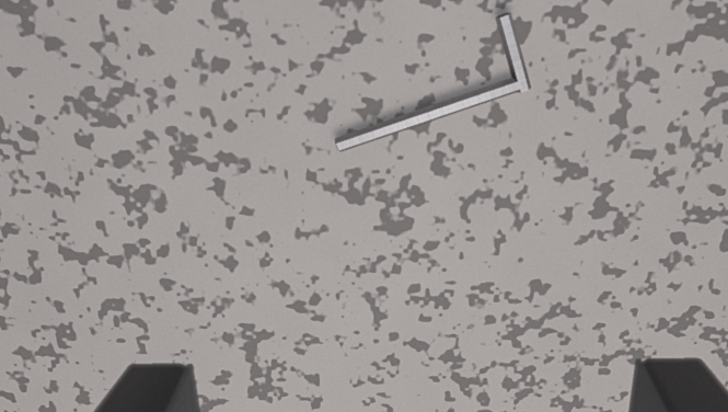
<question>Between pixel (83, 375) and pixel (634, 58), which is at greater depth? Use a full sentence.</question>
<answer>Measured from the camera, the farther of pixel (83, 375) and pixel (634, 58) is pixel (83, 375).</answer>
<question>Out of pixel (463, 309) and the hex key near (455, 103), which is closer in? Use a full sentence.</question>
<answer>Checking pixel (463, 309) against the hex key near (455, 103), the one with less depth is the hex key near (455, 103).</answer>
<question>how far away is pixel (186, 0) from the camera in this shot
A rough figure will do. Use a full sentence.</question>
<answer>Relative to the camera, pixel (186, 0) sits at a depth of 17 cm.</answer>
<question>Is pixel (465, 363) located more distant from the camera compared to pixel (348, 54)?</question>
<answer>Yes</answer>
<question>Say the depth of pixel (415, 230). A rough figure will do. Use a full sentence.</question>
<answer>The depth at pixel (415, 230) is 19 cm.</answer>
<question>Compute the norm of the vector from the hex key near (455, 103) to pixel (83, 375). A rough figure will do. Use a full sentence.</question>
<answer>Measured point to point, the hex key near (455, 103) and pixel (83, 375) are 13 cm apart.</answer>
